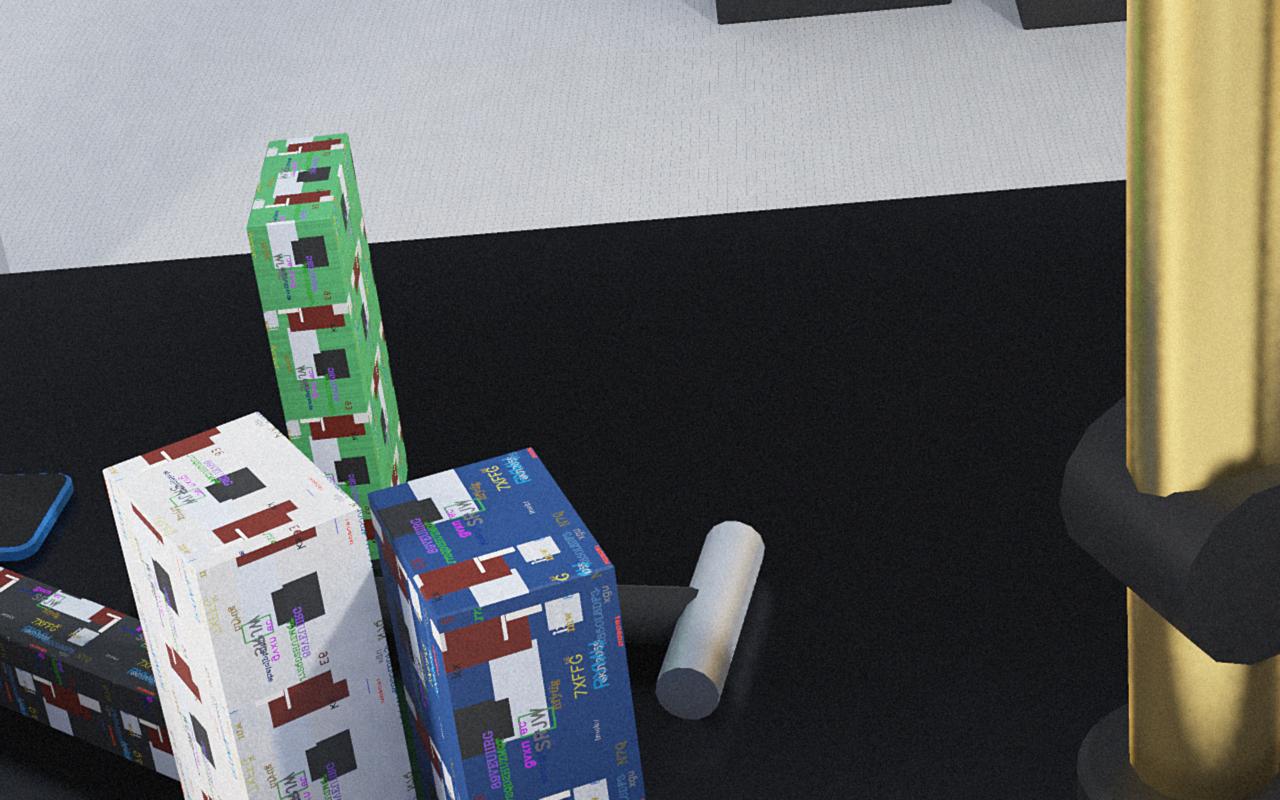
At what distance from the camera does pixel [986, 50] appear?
Pixel [986, 50] lies at roughly 3.258 meters from the camera.
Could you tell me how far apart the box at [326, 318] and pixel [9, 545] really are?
The box at [326, 318] and pixel [9, 545] are 0.222 meters apart.
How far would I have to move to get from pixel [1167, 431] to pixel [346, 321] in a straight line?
distance from pixel [1167, 431] to pixel [346, 321] is roughly 0.407 meters
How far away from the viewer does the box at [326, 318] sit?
The box at [326, 318] lies at roughly 1.107 meters from the camera.
